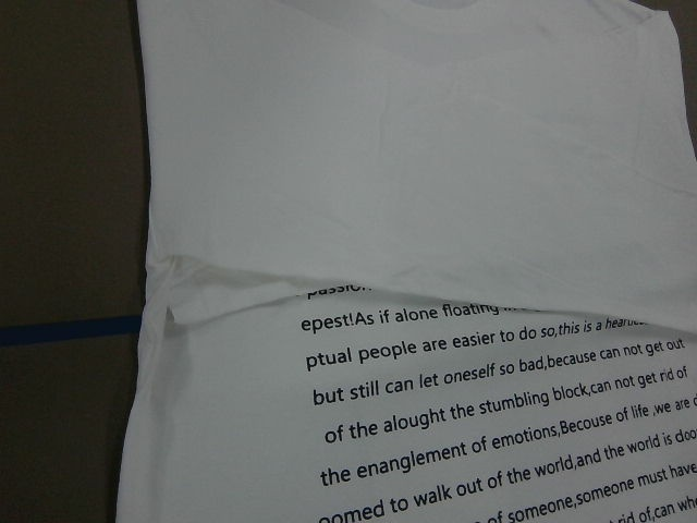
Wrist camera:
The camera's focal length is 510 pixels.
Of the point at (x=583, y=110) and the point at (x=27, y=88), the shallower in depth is the point at (x=27, y=88).
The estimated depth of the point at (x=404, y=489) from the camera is 11.9 inches.
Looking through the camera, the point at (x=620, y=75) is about 18.8 inches away.
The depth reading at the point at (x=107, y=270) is 11.3 inches.
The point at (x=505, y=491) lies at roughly 12.7 inches from the camera.
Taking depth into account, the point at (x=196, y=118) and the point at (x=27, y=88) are 3.9 inches apart.
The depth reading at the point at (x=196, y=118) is 13.1 inches.
